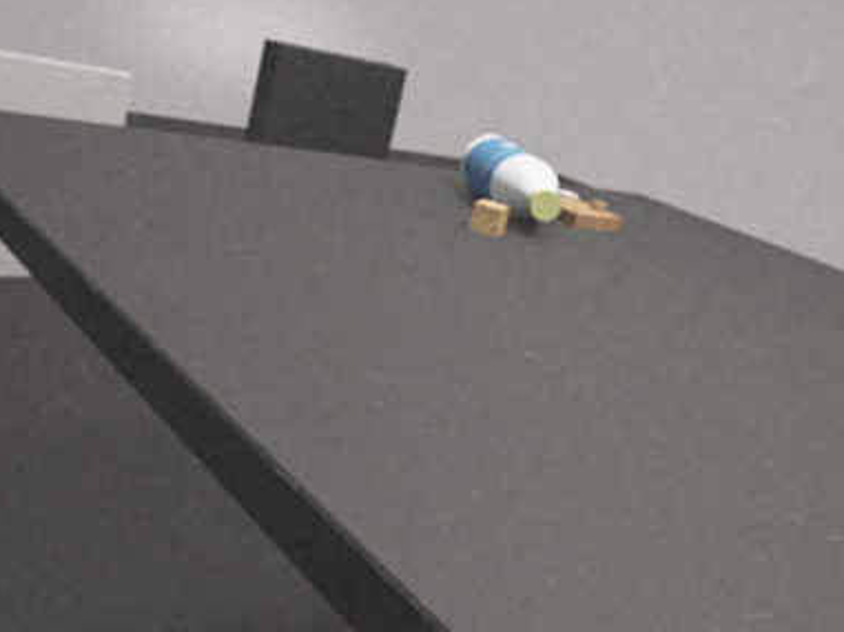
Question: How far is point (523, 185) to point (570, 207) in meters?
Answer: Around 0.14 meters

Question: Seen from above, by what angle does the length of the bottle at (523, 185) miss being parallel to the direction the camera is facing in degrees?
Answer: Around 16°

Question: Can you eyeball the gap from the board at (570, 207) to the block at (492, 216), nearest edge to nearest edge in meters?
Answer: Around 0.16 meters

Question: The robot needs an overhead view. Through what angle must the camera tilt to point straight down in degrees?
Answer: Around 74°

